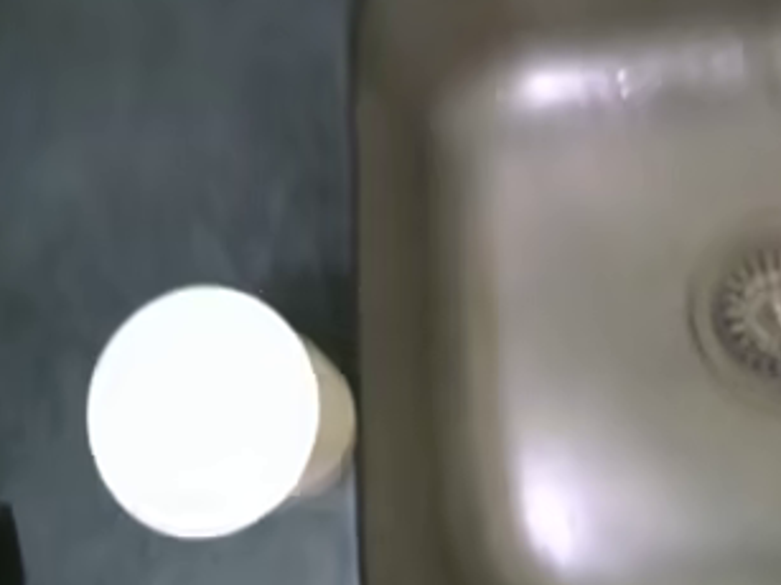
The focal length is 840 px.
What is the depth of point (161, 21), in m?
0.389
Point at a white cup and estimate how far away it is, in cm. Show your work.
Position in the image: (222, 400)
Edge pixels: (98, 464), (319, 354)
Apparent size = √((319 − 98)² + (464 − 354)²) = 247 px
True size ≈ 7.3 cm
Depth = focal length × true size ÷ apparent size = 840 × 7.3 ÷ 247 = 24.8 cm
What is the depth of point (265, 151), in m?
0.365
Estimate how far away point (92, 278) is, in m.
0.365
